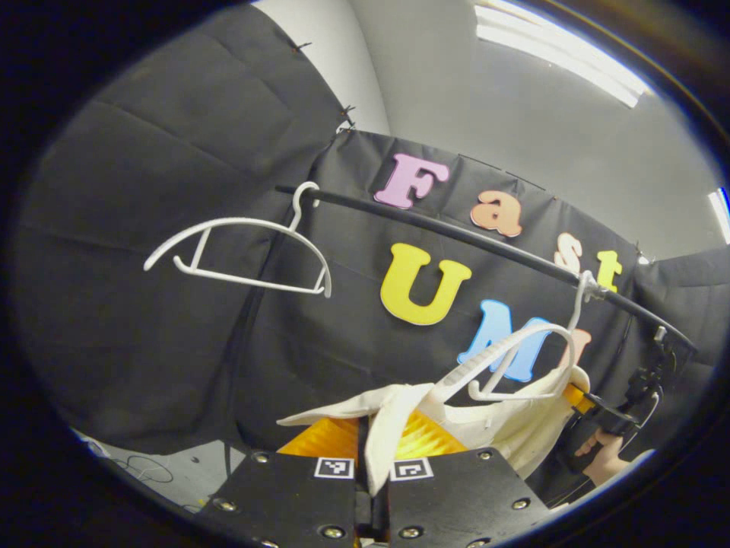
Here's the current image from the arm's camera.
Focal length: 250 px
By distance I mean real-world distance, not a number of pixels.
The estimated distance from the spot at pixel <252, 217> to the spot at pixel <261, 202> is 8.8 cm.
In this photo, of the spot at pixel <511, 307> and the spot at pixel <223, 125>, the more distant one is the spot at pixel <511, 307>.
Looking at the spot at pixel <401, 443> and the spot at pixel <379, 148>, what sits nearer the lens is the spot at pixel <401, 443>.
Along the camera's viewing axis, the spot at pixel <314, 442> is 8.5 cm out.
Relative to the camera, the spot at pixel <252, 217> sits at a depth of 92.3 cm.
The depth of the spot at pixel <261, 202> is 94.2 cm.
